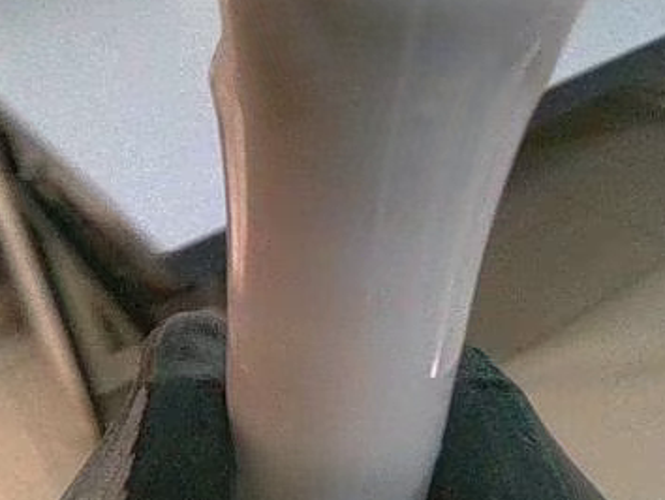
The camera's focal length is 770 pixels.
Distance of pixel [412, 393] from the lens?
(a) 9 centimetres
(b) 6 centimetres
(b)
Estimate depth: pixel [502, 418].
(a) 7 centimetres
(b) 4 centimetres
(a)
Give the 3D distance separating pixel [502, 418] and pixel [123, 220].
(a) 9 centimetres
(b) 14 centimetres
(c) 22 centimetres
(c)
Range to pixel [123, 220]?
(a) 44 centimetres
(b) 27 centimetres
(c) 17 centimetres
(b)
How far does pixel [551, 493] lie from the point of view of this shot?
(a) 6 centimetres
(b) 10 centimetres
(a)
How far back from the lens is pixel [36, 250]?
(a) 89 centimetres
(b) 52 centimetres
(a)
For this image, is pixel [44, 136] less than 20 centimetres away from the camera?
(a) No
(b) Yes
(a)
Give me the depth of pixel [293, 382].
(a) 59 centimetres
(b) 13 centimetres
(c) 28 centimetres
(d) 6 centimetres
(d)
